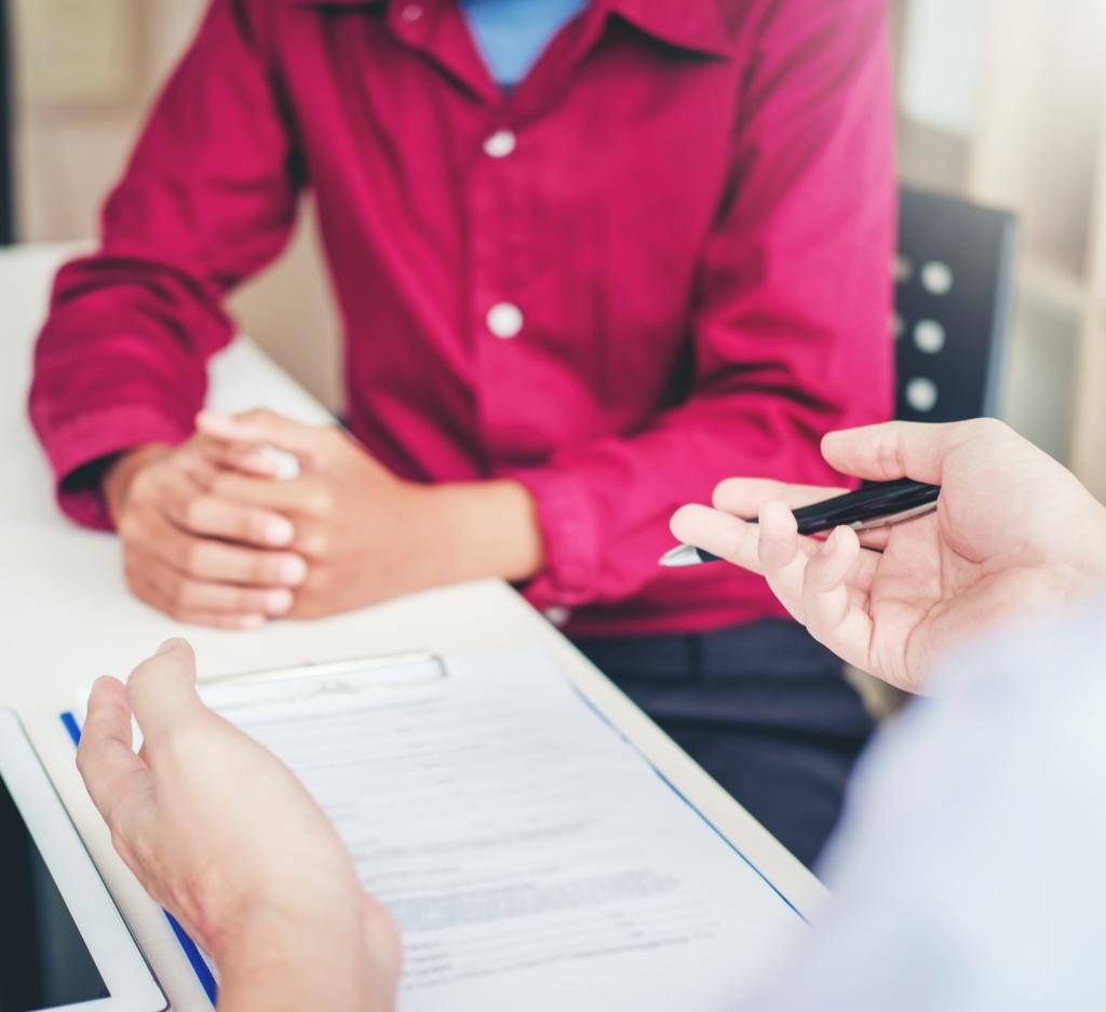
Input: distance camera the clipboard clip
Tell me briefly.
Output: Maybe 99.4 cm.
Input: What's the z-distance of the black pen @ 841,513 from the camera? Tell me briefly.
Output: Roughly 90.4 cm.
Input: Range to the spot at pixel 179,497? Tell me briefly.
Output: I'd estimate 110.5 cm.
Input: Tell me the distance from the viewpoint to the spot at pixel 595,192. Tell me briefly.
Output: 128.1 cm from the camera.
